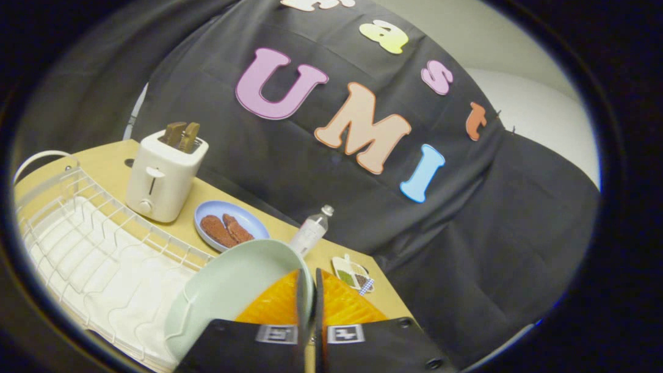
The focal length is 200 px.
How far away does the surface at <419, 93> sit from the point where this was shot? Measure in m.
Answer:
0.831 m
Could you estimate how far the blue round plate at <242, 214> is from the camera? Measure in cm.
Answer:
55.2 cm
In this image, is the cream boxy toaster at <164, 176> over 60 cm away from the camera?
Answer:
no
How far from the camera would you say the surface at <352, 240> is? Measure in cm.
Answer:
94.8 cm
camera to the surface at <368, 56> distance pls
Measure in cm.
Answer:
71.4 cm
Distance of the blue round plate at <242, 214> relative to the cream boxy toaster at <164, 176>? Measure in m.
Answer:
0.297 m
